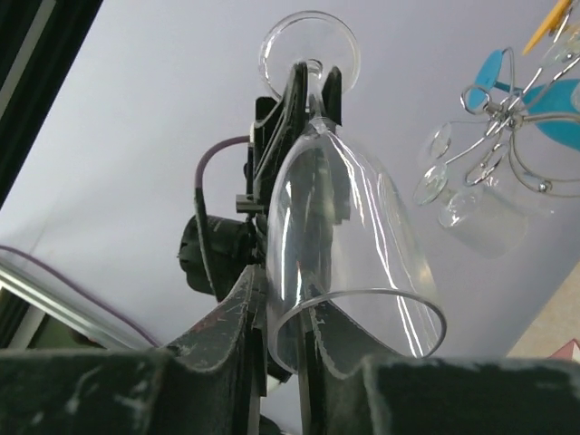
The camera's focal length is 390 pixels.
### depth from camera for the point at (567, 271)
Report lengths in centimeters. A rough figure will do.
around 70 centimeters

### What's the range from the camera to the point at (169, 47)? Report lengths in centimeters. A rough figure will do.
around 69 centimeters

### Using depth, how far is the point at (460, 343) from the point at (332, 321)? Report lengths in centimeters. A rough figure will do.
around 76 centimeters

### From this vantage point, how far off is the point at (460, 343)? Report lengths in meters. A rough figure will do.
around 0.74 meters

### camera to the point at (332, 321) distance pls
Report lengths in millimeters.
around 91 millimeters

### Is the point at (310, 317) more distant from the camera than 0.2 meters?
no

